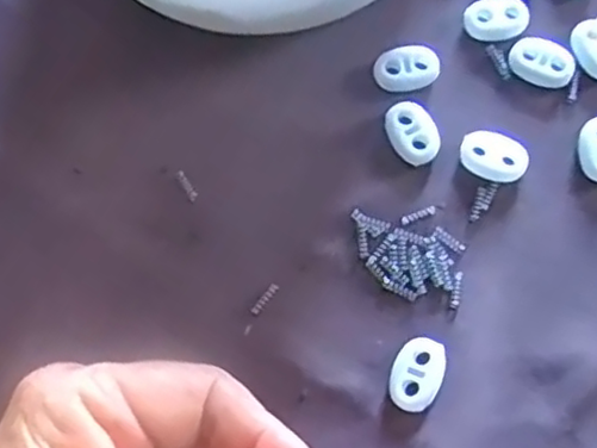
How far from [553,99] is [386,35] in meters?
0.062

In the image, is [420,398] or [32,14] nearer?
[420,398]

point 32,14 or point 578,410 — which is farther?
point 32,14

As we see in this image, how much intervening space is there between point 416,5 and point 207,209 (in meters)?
0.105

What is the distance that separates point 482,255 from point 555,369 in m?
0.042

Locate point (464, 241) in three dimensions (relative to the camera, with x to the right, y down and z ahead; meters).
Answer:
(0.055, 0.006, 0.258)

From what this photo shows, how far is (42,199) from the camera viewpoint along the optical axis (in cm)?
26.5

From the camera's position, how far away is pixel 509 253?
257 mm

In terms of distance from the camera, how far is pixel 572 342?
0.248 metres

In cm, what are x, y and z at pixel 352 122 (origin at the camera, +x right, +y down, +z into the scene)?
(1.9, -3.5, 27.1)

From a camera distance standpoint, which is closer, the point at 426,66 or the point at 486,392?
the point at 486,392

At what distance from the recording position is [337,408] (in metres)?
0.244

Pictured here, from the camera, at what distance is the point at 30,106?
0.272 metres

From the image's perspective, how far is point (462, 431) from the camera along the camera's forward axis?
241 millimetres

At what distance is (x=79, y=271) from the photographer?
0.853 ft

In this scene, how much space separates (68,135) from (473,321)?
0.150m

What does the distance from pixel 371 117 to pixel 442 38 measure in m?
0.040

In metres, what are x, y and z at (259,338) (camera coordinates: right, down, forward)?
(-0.013, 0.037, 0.252)

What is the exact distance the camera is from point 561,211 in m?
0.262

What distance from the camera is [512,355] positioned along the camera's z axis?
9.73 inches
